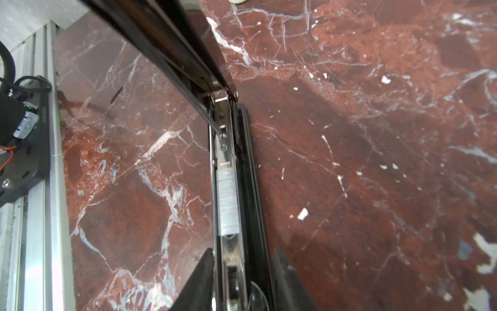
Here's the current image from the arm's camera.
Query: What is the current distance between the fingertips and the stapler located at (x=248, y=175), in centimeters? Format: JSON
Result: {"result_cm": 5.0}
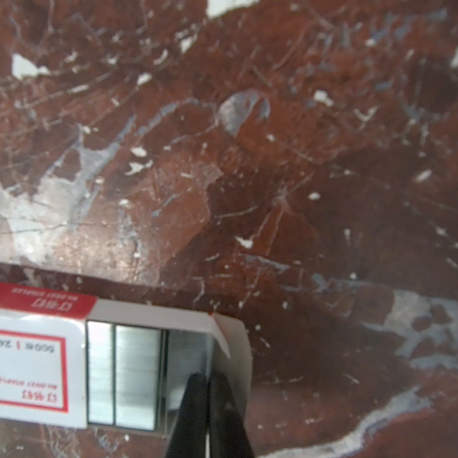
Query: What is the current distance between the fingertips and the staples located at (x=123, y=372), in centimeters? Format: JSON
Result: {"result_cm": 2.4}
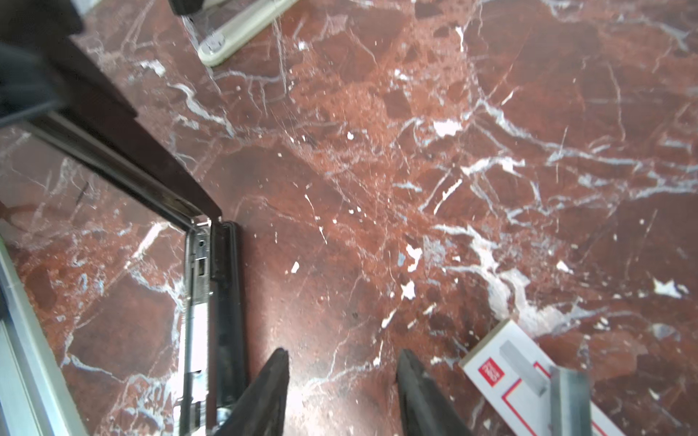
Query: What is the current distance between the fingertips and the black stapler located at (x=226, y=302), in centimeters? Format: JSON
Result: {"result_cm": 10.8}
